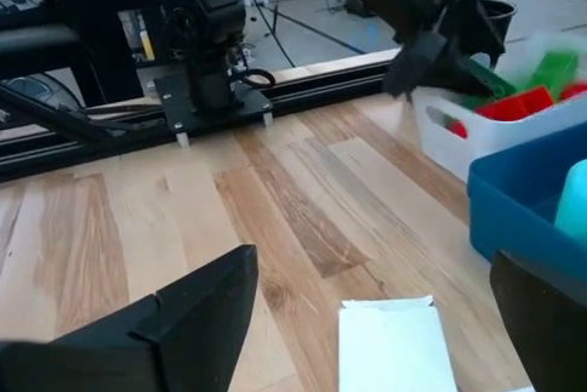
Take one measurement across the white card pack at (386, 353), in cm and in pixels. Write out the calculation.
True size ~ 6.0 cm
Endpoints: (338, 353), (448, 353)
Size in pixels = 448 - 338 = 110 px
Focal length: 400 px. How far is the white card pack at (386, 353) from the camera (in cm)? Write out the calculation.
Depth = focal length * true size / size in pixels = 400 * 6.0 / 110 = 21.8 cm
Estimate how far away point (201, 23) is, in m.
0.418
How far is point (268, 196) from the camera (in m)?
0.380
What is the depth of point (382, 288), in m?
0.282
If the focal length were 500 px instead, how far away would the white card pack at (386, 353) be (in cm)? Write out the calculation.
Depth = focal length * true size / size in pixels = 500 * 6.0 / 110 = 27.3 cm
